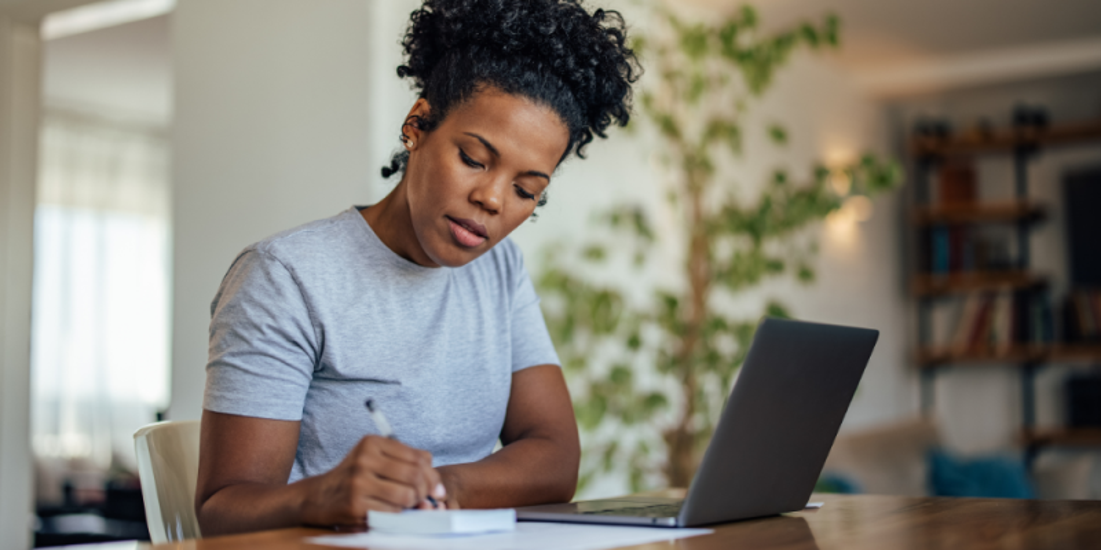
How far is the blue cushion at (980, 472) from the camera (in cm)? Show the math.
Edges: (928, 471), (1025, 474)
True span ≈ 33.4 cm
Span in pixels = √((1025 - 928)² + (474 - 471)²) = 97 px
Focal length ≈ 1020 px
Distance = focal length × true span / span in pixels = 1020 × 33.4 / 97 = 351.2 cm
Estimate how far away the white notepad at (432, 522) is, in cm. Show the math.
Edges: (368, 522), (515, 521)
True span ≈ 12.8 cm
Span in pixels = √((515 - 368)² + (522 - 521)²) = 147 px
Distance = focal length × true span / span in pixels = 1020 × 12.8 / 147 = 88.8 cm
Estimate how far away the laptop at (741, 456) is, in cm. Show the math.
Edges: (518, 517), (877, 331)
True span ≈ 40.5 cm
Span in pixels = √((877 - 518)² + (517 - 331)²) = 404 px
Distance = focal length × true span / span in pixels = 1020 × 40.5 / 404 = 102.3 cm
